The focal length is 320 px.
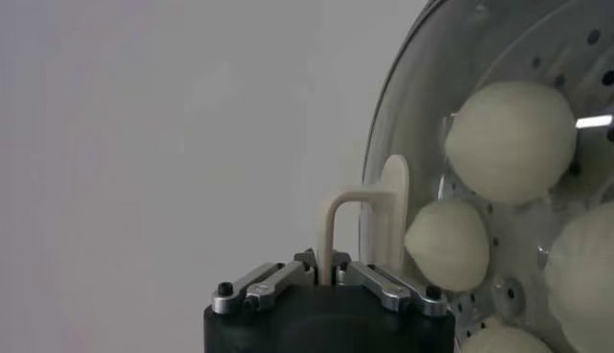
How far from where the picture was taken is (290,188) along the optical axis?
48.6cm

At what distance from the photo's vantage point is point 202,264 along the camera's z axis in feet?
1.589

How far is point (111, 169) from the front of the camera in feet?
1.553

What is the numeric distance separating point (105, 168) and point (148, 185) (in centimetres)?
6.8

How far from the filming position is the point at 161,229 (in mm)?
481

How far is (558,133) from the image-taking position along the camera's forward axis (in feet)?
0.685

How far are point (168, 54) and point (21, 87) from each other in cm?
21.7

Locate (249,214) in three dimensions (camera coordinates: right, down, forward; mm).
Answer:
(-87, 50, 485)

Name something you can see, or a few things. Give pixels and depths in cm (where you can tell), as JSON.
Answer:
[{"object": "cream bar handle", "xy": [361, 195]}, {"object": "steamed baozi", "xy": [513, 139], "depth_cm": 18.5}]

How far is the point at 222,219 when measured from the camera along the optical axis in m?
0.483

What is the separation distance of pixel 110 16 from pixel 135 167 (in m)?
0.225

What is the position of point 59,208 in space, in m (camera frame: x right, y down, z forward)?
(-0.371, 0.040, 0.471)

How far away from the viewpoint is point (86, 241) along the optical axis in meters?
0.476

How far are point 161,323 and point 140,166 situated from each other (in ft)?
0.800

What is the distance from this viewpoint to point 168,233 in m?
0.482
